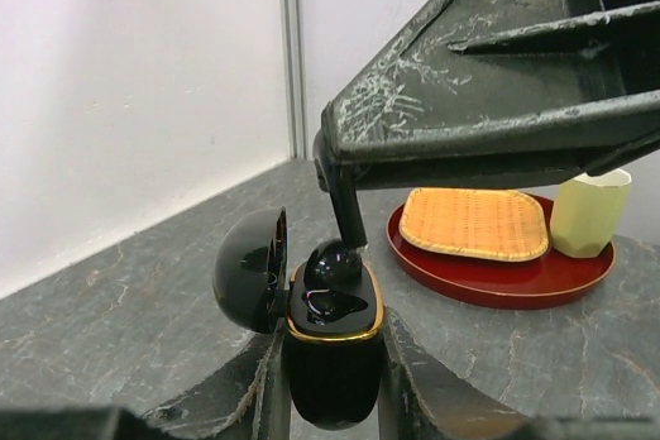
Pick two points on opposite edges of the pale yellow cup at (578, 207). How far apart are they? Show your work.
True size ≈ 7.9 cm
Endpoints: (555, 201), (618, 219)
Size in the image = √((618 − 555)² + (219 − 201)²) = 66 px
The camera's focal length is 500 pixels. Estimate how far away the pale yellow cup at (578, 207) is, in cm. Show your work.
Distance = focal length × true size ÷ size in the image = 500 × 7.9 ÷ 66 = 59.8 cm
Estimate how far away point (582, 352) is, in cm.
51.4
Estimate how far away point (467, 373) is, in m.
0.491
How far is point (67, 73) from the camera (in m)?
0.631
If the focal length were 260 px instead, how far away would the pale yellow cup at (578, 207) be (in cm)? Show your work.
Distance = focal length × true size ÷ size in the image = 260 × 7.9 ÷ 66 = 31.1 cm
